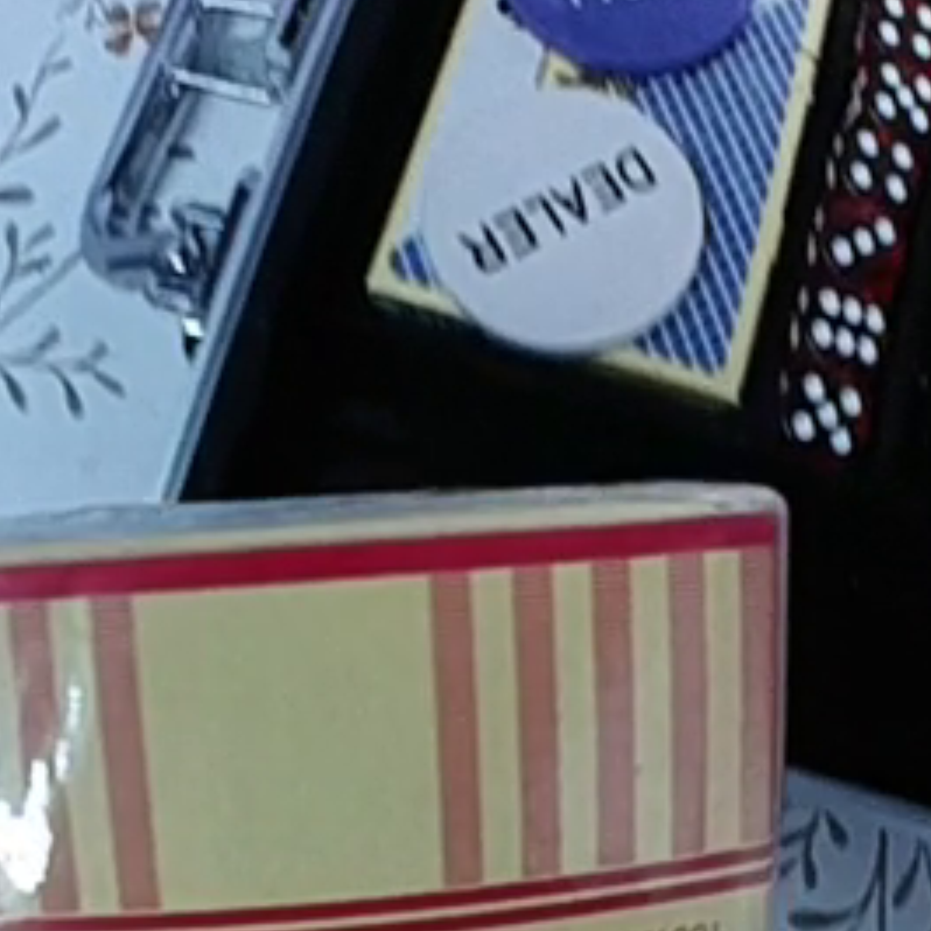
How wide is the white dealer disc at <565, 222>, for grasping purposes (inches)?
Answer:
Best guess: 1.8 in.
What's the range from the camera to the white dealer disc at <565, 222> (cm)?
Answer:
Somewhere near 18.7 cm.
